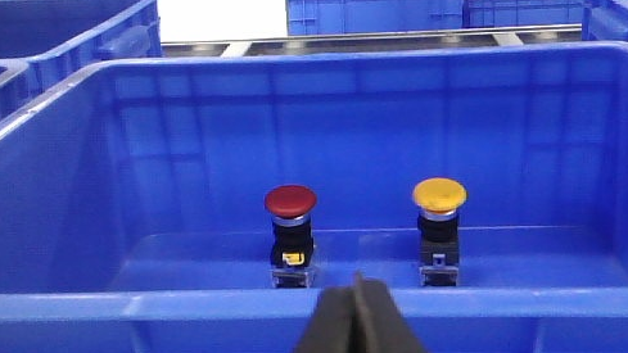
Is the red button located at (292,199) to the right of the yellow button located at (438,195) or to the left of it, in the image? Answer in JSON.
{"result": "left"}
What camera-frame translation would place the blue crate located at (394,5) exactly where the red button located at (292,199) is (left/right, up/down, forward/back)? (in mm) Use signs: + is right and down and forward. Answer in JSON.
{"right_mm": -165, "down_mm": 397, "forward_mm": -1052}
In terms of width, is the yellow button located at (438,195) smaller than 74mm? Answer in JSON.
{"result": true}
